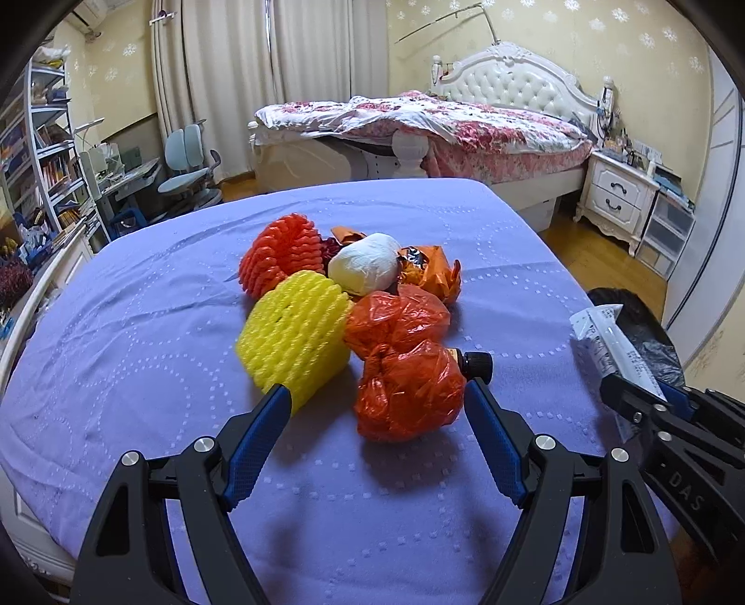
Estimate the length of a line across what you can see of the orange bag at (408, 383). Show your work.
True size ≈ 6.5 cm
Opposite edges: (395, 296), (416, 436)
Apparent size = sqrt((416 - 395)^2 + (436 - 296)^2) = 142 px
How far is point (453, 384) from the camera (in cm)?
11.5
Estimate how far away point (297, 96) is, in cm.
219.1
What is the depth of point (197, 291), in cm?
24.3
